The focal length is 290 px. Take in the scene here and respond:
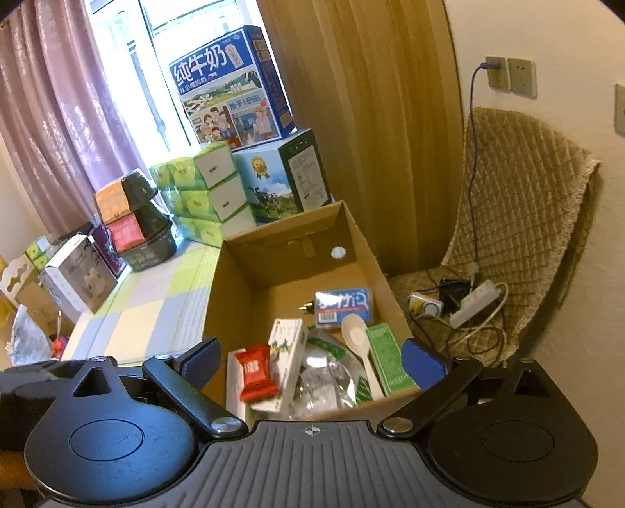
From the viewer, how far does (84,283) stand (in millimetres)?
623

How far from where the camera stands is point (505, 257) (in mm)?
624

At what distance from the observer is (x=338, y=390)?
1.023 feet

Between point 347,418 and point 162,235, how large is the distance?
686 mm

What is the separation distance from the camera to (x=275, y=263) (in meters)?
0.515

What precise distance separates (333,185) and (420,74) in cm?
41.4

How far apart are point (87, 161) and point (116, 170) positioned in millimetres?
218

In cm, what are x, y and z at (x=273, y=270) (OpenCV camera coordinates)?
(-6.9, 0.0, 52.4)

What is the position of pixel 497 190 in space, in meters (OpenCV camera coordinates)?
(0.458, -0.198, 0.600)

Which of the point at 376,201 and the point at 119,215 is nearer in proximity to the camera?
the point at 119,215

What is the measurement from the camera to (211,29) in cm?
117.8

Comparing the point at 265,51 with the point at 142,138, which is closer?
the point at 265,51

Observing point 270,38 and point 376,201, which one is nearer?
point 270,38

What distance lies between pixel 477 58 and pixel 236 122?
0.640 meters

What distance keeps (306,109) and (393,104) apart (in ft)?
0.771

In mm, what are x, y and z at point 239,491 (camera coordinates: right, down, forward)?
(-12, 37, 38)

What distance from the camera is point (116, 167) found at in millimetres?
1360

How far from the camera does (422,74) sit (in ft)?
2.068

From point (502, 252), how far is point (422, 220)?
0.335 meters

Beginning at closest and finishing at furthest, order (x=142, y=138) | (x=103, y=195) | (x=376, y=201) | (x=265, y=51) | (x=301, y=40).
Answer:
(x=265, y=51) < (x=301, y=40) < (x=103, y=195) < (x=376, y=201) < (x=142, y=138)

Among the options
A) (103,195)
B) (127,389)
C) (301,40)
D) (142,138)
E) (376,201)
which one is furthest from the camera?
(142,138)

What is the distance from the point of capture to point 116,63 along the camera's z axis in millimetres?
1065

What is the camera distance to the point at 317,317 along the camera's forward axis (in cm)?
42.2
